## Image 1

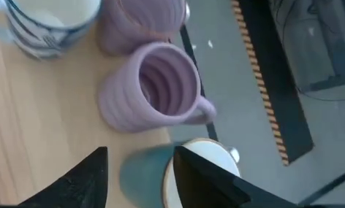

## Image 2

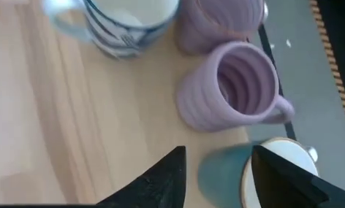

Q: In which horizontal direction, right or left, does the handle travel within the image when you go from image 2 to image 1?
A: left
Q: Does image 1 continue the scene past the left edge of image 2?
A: no
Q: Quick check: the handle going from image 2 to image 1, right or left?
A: left
